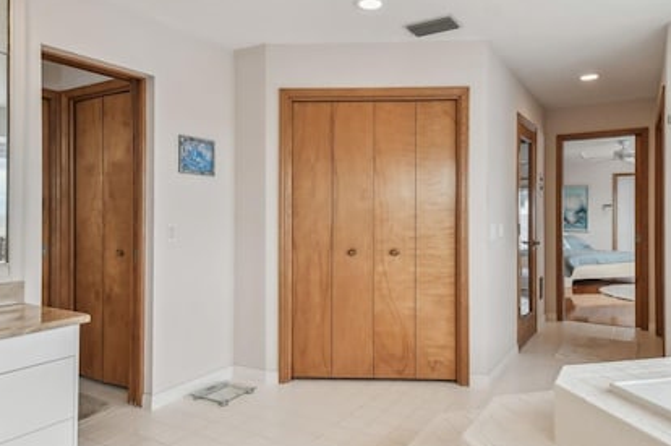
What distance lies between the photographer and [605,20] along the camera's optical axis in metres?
2.98

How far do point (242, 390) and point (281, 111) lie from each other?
1.89 m

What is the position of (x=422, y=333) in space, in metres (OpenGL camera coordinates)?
(0.60, -0.76, -3.54)

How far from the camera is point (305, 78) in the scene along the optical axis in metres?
3.52

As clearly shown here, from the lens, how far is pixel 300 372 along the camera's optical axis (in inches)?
143

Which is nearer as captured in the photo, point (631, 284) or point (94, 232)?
point (94, 232)

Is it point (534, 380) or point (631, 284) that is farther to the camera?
point (631, 284)

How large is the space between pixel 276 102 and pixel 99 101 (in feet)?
3.95

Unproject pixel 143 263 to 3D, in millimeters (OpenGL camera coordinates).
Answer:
(-1160, -242, -3196)

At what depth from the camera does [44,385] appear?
2096 mm

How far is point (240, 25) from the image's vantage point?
318 cm

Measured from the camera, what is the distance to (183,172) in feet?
11.0

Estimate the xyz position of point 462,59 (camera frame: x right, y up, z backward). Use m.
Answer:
(0.86, 1.11, -3.40)

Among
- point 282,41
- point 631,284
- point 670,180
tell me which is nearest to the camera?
point 670,180

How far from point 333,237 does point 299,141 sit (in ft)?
2.32

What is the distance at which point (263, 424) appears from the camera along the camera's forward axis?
116 inches

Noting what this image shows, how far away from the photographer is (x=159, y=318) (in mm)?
3236

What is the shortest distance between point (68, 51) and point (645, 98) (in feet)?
16.5

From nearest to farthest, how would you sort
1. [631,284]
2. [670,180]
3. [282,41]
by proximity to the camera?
[670,180], [282,41], [631,284]

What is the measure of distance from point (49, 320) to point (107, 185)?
159 centimetres

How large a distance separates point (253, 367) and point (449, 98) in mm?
2297

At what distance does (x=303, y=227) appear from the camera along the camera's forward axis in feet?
11.8
